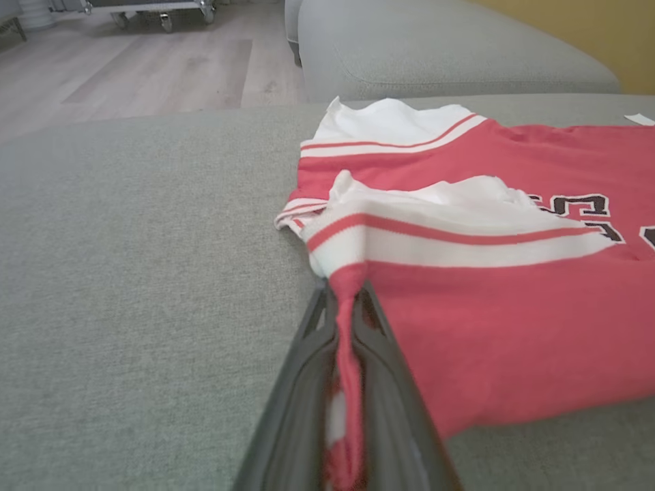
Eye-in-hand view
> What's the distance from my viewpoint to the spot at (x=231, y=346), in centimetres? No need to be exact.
It's 15 centimetres away.
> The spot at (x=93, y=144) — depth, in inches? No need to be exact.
The camera is 12 inches from the spot at (x=93, y=144).
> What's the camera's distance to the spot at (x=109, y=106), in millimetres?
Looks like 1331 millimetres.
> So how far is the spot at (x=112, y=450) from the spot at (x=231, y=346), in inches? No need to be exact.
Around 2 inches, point to point.
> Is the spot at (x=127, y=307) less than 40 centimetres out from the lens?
yes
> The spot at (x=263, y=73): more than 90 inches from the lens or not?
no
